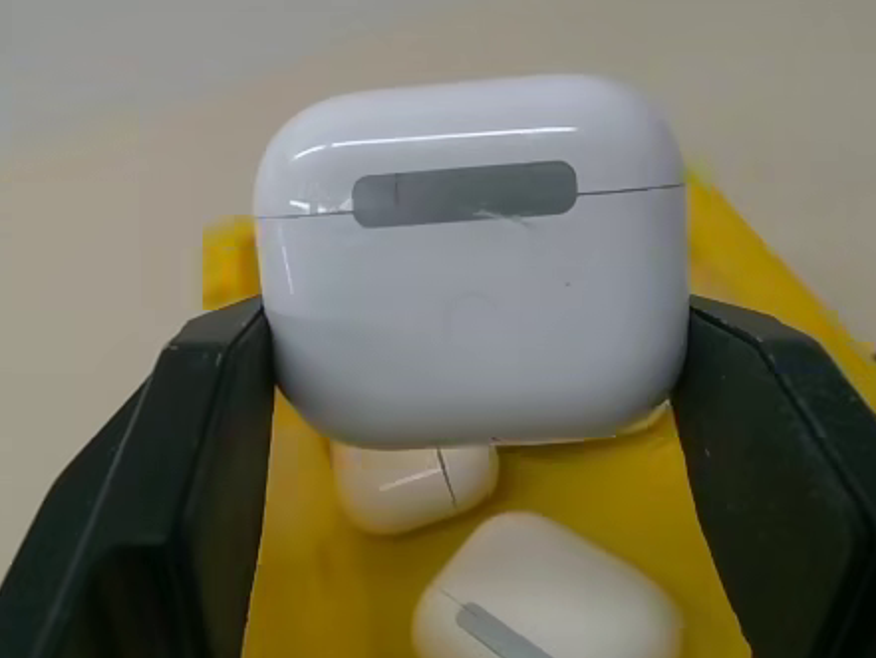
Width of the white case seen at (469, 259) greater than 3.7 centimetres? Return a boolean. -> true
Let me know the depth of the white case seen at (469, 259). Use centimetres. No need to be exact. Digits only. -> 8
